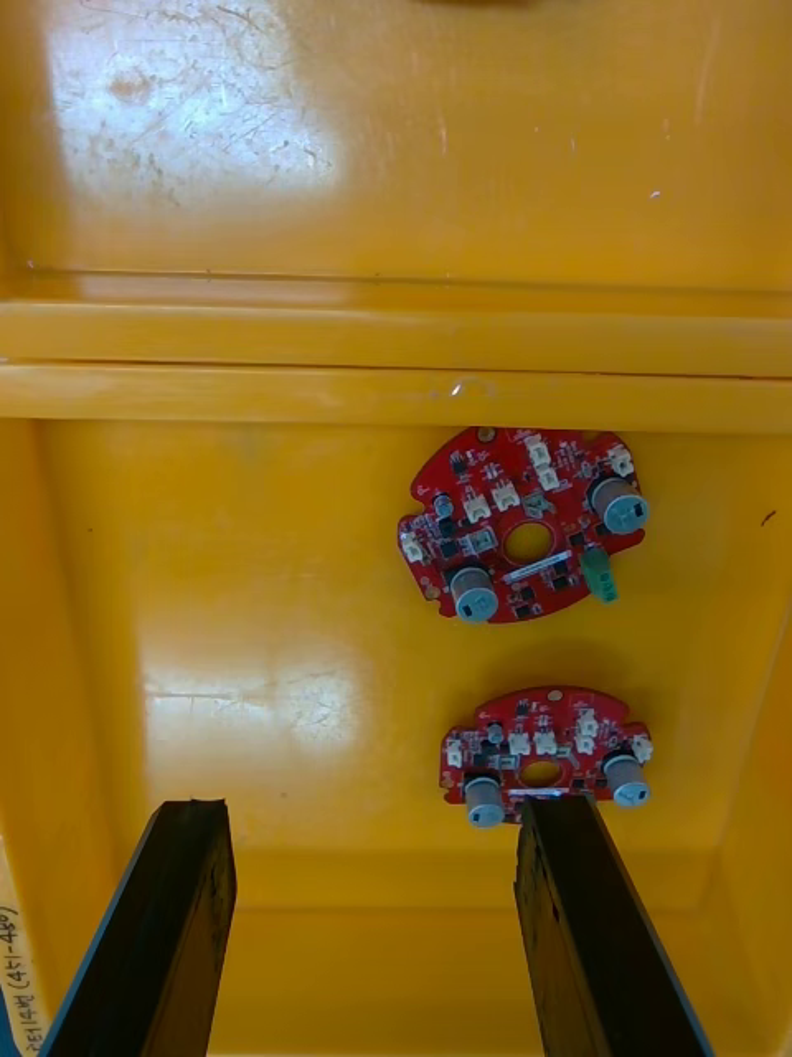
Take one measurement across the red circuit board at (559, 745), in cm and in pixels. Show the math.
Real size: about 9.2 cm
Opposite edges: (439, 776), (642, 725)
Size in pixels = sqrt((642 - 439)^2 + (776 - 725)^2) = 209 px
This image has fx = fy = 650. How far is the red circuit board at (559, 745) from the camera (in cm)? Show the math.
Distance from the camera = focal length * real size / size in pixels = 650 * 9.2 / 209 = 28.6 cm
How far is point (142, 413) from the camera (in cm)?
17.5
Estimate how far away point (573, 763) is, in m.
0.284
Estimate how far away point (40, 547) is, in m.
0.246
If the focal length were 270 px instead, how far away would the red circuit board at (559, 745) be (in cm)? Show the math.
Distance from the camera = focal length * real size / size in pixels = 270 * 9.2 / 209 = 11.9 cm
